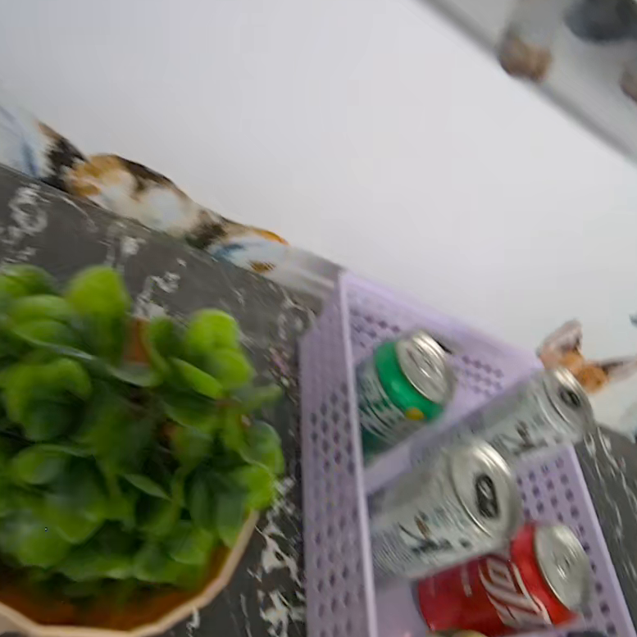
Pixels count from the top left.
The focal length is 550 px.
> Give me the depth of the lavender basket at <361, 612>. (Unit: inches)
roughly 12 in
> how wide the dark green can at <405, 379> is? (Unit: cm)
roughly 7 cm
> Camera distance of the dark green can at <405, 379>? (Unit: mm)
roughly 376 mm
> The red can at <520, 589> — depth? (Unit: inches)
roughly 14 in
